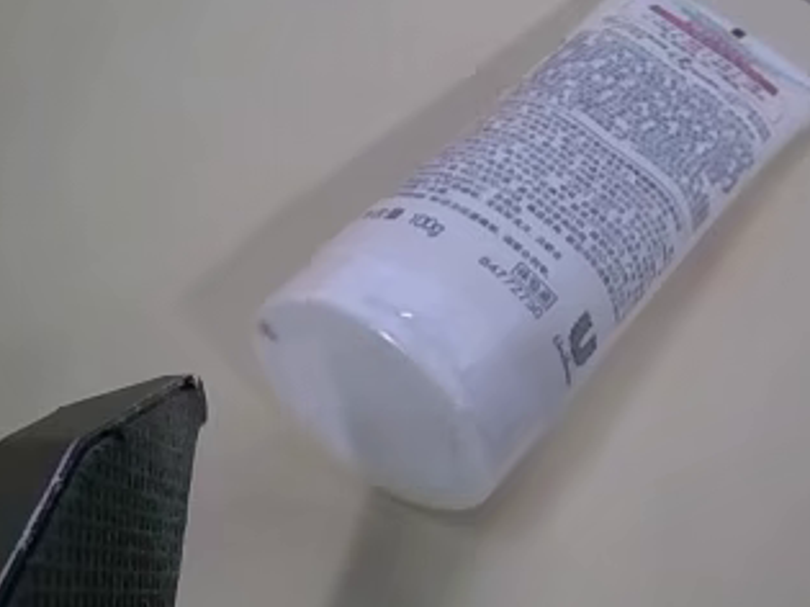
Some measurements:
What distance separates the tube from the camera?
Approximately 14.7cm.
To grasp the tube, what opening width is needed?
Approximately 3.9cm.
